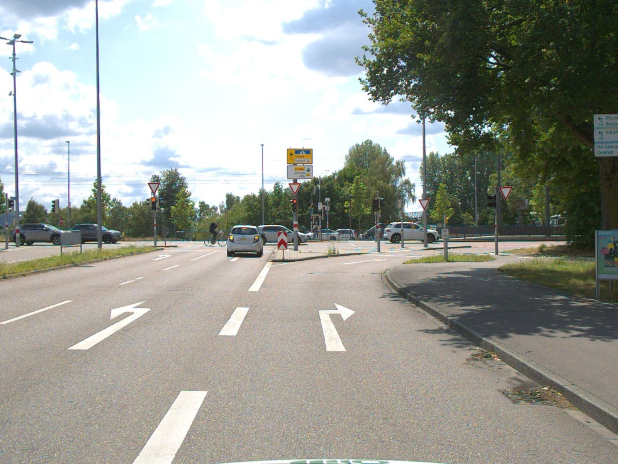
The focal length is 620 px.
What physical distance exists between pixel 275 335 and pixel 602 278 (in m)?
6.63

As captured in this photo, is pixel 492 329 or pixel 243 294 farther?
pixel 243 294

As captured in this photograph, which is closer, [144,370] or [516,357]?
[144,370]

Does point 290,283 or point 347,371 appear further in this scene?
point 290,283

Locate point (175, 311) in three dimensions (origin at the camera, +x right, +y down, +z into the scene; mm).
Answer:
(-2374, 1335, 11048)

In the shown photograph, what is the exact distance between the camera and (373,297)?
13.5 m

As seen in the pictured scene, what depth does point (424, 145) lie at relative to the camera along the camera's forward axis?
42688mm

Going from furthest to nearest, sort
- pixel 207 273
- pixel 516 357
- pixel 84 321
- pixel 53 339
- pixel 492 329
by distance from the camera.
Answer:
pixel 207 273
pixel 84 321
pixel 492 329
pixel 53 339
pixel 516 357

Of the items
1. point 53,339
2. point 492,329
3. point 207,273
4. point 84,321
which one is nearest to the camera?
point 53,339

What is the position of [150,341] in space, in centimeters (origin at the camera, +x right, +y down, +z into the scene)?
(-207, 136, 815)

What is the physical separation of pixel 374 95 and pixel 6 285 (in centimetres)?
1071

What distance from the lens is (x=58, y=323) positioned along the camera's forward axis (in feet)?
31.2

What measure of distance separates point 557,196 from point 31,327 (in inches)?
1324

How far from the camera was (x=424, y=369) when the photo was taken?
6883 mm

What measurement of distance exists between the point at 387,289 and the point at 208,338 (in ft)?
25.5

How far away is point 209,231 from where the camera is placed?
147ft

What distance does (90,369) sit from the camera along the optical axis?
6.49 metres

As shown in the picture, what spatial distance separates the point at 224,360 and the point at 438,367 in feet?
8.00

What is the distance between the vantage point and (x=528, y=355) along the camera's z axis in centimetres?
708

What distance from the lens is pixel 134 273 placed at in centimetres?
1969

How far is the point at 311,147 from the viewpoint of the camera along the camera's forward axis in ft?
132

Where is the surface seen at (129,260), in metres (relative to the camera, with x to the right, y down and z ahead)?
(-7.44, 1.15, 25.92)

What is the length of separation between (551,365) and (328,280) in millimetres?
11547
